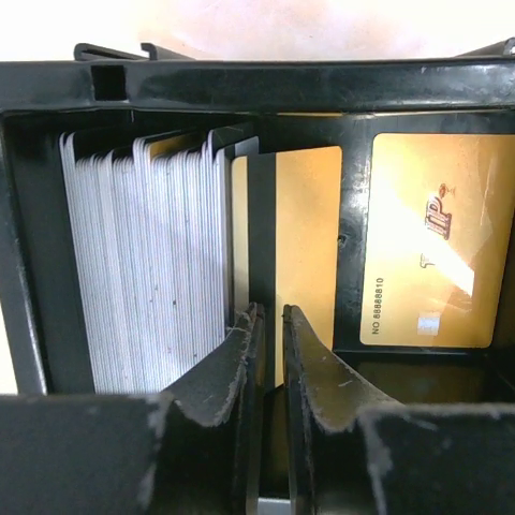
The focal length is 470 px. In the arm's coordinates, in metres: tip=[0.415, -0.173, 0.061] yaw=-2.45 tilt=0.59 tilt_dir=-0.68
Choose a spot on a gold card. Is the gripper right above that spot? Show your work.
Gold card: pixel (444, 176)
Spot straight below the gripper: (286, 278)
Gap right in the picture ≈ 0.058 m
Gap up in the picture ≈ 0.042 m
Picture right, in the arm's axes = (cos(yaw), sin(yaw)) = (cos(-2.45), sin(-2.45)) = (-0.770, -0.638)
Picture up, in the arm's axes = (-sin(yaw), cos(yaw)) = (0.638, -0.770)
Move = gap right · picture right + gap up · picture up = 0.058 · (-0.770, -0.638) + 0.042 · (0.638, -0.770) = (-0.018, -0.069) m
New position = tip + move = (0.415, -0.173) + (-0.018, -0.069) = (0.397, -0.242) m
Length of the move = √((-0.018)² + (-0.069)²) = 0.071 m
Lined up (within 0.02 m)? 0.071 ≥ 0.02, so no
